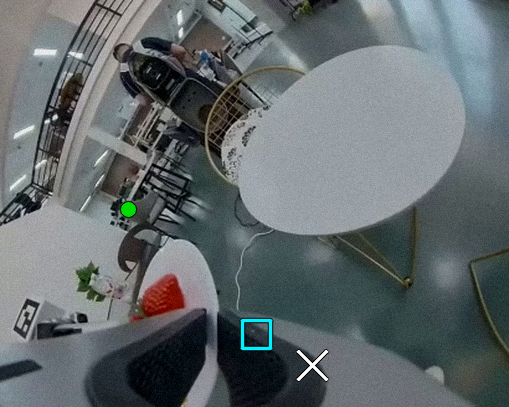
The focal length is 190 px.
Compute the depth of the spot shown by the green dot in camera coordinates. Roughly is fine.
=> 1.7 meters
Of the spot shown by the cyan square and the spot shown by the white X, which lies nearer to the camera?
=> the spot shown by the white X
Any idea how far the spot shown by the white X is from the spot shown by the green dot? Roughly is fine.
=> 2.2 meters
